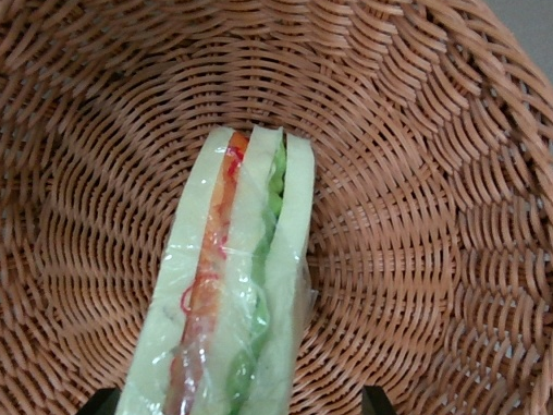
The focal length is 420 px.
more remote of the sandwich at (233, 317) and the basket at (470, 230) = the basket
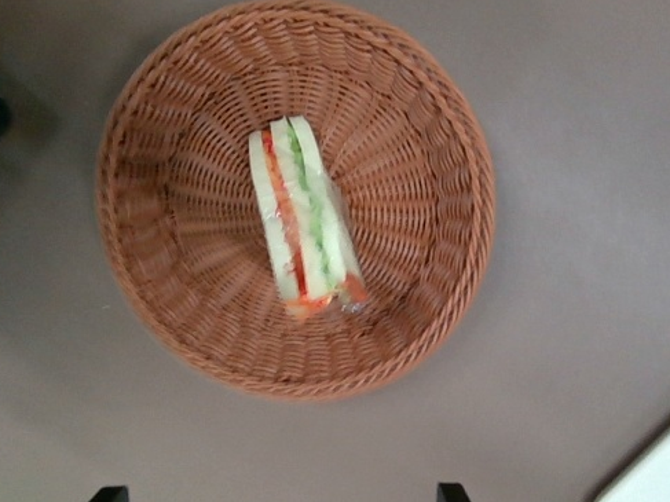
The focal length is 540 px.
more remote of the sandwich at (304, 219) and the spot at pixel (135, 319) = the spot at pixel (135, 319)
